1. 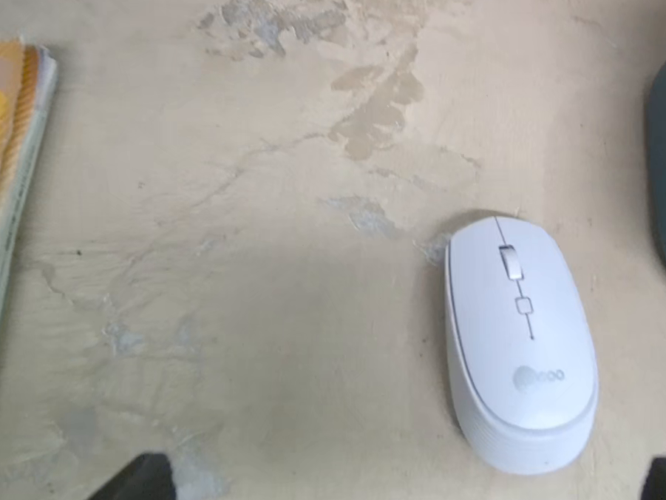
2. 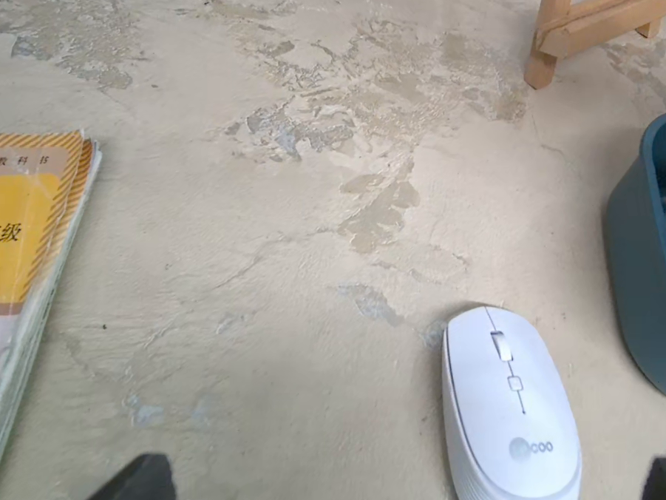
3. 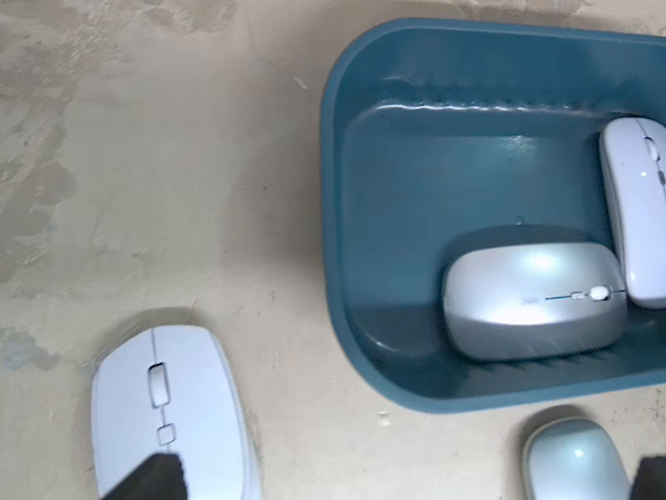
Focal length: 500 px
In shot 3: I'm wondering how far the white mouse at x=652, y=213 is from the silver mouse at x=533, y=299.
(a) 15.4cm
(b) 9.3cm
(b) 9.3cm
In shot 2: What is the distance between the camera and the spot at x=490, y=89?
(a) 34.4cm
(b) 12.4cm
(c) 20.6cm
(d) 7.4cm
(a) 34.4cm
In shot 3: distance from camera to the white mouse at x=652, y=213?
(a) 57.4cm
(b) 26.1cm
(b) 26.1cm
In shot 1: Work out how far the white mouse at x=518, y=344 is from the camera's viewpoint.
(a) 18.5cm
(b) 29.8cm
(a) 18.5cm
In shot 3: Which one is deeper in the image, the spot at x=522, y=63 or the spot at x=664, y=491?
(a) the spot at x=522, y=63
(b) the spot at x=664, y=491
(a) the spot at x=522, y=63
